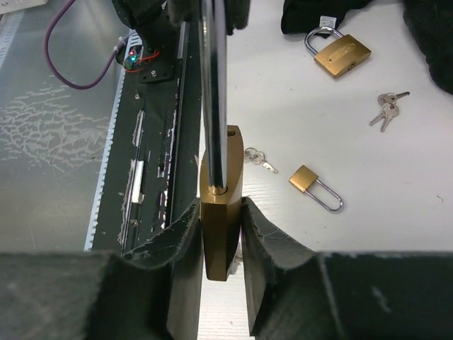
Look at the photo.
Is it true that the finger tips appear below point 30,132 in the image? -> yes
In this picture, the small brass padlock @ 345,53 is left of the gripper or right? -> right
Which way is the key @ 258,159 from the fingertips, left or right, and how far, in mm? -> 49 right
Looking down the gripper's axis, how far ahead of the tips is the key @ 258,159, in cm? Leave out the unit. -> 18.3
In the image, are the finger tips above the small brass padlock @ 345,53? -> no
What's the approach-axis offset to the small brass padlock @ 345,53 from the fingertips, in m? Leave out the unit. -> 0.319
